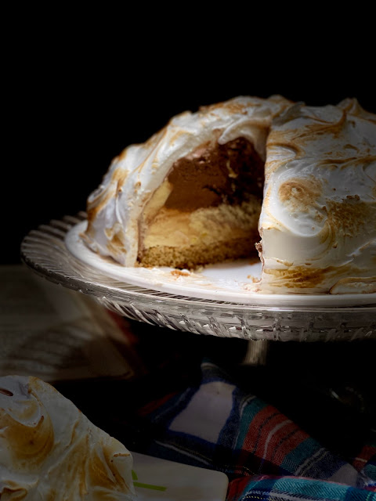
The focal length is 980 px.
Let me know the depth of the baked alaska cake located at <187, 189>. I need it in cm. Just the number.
59.2
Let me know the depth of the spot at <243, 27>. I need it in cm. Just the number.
71.1
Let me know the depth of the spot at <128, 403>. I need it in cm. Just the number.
51.7
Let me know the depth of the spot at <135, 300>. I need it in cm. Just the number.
48.7
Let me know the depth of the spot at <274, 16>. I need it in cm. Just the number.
70.3
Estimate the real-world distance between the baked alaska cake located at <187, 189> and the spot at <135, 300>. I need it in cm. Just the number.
12.4
